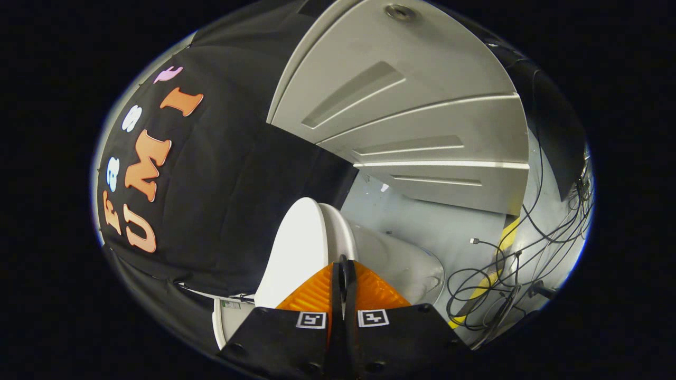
1. What depth would a depth sensor at the camera report for the spot at column 271, row 83?
1) 192.1 centimeters
2) 337.5 centimeters
3) 62.2 centimeters
4) 109.3 centimeters
3) 62.2 centimeters
2. What distance separates the spot at column 214, row 152 from the camera?
1) 31.9 centimeters
2) 61.5 centimeters
3) 228.8 centimeters
4) 118.7 centimeters
2) 61.5 centimeters
3. What depth would a depth sensor at the camera report for the spot at column 225, row 191?
1) 118.5 centimeters
2) 70.3 centimeters
2) 70.3 centimeters
